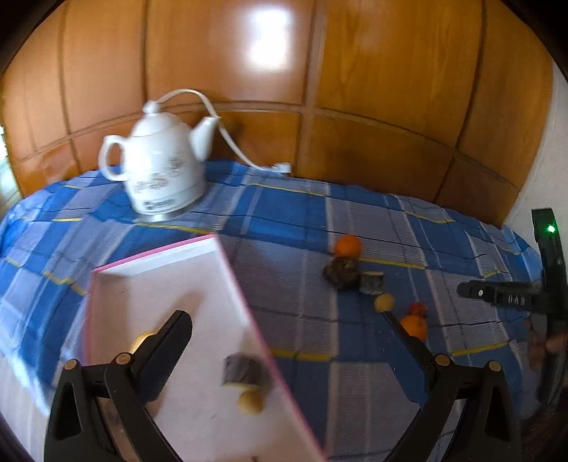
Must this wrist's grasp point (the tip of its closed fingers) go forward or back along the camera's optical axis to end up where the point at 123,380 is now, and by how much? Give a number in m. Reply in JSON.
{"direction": "back", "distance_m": 0.082}

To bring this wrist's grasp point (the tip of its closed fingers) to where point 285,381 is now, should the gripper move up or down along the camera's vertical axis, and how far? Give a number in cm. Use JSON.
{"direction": "down", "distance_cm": 9.5}

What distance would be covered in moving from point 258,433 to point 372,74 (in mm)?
570

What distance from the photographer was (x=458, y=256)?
13.43 inches

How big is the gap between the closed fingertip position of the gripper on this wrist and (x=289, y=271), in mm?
154

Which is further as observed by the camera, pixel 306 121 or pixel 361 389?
pixel 306 121

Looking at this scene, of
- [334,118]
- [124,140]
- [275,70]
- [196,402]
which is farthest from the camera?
[334,118]

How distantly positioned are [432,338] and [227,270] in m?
0.280

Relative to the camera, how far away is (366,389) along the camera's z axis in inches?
7.10

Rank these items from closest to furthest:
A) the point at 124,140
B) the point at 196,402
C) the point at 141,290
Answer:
the point at 196,402 < the point at 141,290 < the point at 124,140

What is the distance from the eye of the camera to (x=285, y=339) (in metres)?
0.219

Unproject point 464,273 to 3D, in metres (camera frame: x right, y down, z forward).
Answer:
(0.351, 0.049, 0.310)

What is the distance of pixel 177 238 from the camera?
30.6 centimetres

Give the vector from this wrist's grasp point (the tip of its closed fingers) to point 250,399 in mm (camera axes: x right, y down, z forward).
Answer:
(-26, 91, 18)

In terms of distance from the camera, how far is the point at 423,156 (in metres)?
0.408

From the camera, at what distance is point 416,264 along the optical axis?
317 millimetres

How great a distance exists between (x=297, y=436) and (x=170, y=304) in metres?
0.197

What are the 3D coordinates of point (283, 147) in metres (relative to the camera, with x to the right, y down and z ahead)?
(0.002, -0.223, 0.448)

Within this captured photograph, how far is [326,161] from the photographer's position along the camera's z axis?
462mm

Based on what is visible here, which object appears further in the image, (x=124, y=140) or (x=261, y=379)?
(x=124, y=140)

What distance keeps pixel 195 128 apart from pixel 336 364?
0.519m

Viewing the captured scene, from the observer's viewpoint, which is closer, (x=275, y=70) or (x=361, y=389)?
(x=361, y=389)

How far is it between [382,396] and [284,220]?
0.949 ft

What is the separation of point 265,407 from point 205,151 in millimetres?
371

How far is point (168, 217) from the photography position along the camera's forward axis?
0.337 meters

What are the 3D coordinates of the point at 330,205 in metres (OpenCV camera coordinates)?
(0.091, -0.080, 0.403)

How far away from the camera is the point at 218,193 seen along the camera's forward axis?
1.323ft
